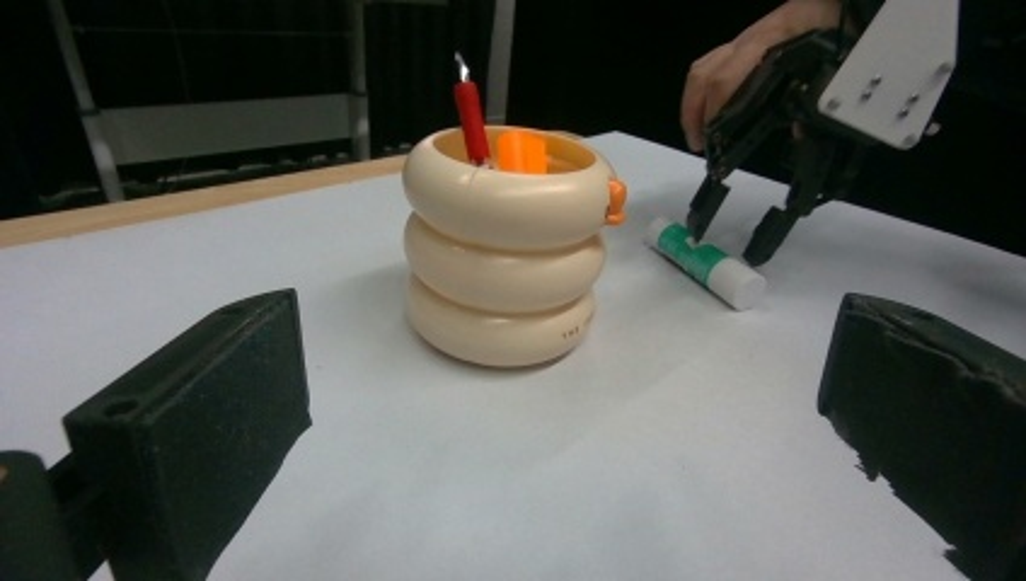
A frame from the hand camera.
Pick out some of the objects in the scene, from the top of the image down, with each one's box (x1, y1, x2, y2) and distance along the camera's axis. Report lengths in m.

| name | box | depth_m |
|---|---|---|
| red pen | [455, 53, 491, 165] | 0.263 |
| orange plastic object | [496, 131, 547, 174] | 0.272 |
| orange plastic object | [605, 179, 627, 225] | 0.239 |

